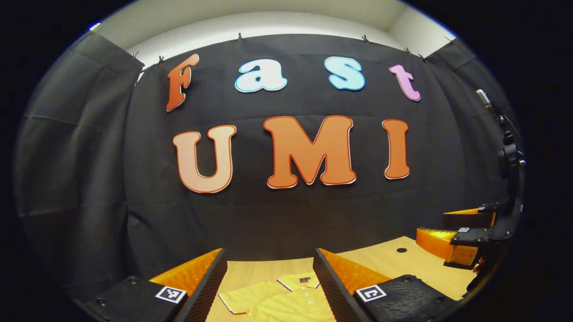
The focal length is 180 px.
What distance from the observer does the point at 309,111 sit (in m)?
0.729

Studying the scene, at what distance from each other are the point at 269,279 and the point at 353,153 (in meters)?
0.678

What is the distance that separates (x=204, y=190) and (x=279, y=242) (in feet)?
1.383

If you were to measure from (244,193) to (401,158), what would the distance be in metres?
0.759

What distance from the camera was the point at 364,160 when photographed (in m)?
0.713

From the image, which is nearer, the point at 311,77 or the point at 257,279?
the point at 257,279

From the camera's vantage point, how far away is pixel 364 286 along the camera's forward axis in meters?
0.070

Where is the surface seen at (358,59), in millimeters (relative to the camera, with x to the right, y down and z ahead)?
(424, -662, 749)

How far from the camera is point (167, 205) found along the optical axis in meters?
0.633

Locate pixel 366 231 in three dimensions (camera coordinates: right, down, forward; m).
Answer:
(0.394, 0.368, 0.696)

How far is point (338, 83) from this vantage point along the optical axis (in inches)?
29.05

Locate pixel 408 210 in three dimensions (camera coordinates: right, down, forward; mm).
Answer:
(658, 266, 706)

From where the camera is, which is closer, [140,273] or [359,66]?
[140,273]

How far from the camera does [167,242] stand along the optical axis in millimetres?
588

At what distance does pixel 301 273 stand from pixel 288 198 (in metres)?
0.360

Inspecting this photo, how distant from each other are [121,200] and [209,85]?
2.594ft

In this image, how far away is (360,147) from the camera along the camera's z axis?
2.353 ft

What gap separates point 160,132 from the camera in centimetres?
68.4

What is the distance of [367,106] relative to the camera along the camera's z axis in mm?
730

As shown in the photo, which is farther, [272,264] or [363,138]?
[363,138]

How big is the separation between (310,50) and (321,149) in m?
0.658
